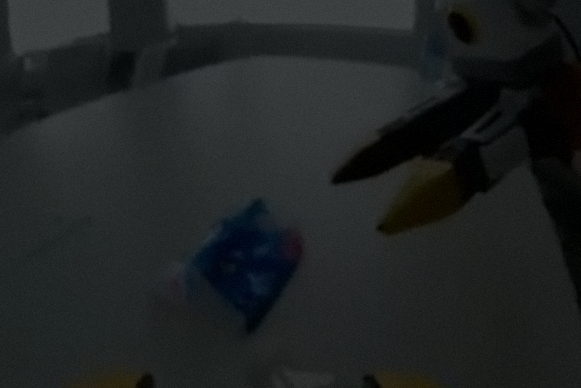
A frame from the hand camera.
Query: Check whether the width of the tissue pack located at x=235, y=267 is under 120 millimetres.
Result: Yes.
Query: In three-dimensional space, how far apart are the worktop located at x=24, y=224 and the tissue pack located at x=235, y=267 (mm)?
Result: 314 millimetres.
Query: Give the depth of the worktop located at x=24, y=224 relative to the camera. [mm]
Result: 450 millimetres.
